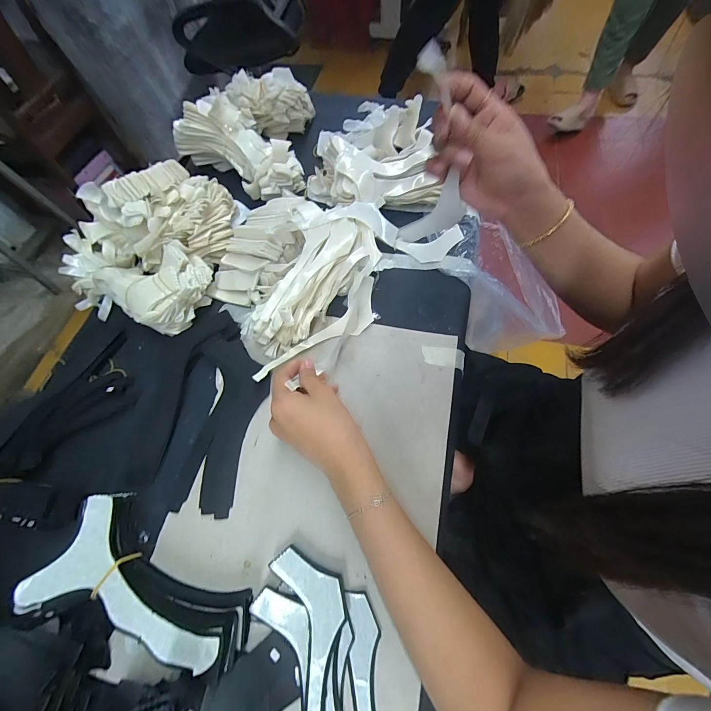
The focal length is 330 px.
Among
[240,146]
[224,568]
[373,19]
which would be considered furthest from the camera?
[373,19]

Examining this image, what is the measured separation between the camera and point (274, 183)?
1.594 feet

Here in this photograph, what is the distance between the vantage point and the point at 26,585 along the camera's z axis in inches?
10.88

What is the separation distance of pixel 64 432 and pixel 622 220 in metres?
2.490

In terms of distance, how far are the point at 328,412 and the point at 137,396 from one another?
0.259 m

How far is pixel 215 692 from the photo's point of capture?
10.03 inches

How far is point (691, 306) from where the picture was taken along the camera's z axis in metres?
0.189

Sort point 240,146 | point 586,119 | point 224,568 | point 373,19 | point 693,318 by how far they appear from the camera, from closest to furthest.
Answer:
point 693,318 → point 224,568 → point 240,146 → point 586,119 → point 373,19

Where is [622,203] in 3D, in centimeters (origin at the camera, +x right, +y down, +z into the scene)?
(148.8, -84.7, 181.9)

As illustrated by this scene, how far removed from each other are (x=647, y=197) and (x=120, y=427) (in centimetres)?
256.7

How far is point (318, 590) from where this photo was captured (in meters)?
0.290

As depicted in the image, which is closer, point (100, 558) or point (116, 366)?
point (100, 558)

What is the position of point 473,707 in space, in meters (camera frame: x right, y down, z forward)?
(0.073, 0.218, 0.202)

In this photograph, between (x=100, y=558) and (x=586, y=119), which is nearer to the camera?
(x=100, y=558)

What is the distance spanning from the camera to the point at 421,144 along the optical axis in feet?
1.594

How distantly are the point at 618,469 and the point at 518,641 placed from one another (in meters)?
0.277

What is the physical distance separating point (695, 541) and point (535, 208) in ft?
0.906

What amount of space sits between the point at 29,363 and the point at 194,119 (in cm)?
145.5

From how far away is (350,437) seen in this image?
0.929 ft

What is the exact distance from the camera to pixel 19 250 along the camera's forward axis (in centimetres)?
154.8

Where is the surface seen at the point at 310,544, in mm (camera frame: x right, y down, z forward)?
(-44, 185, 320)

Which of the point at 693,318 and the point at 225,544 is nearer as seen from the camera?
the point at 693,318

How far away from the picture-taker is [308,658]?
0.905 ft
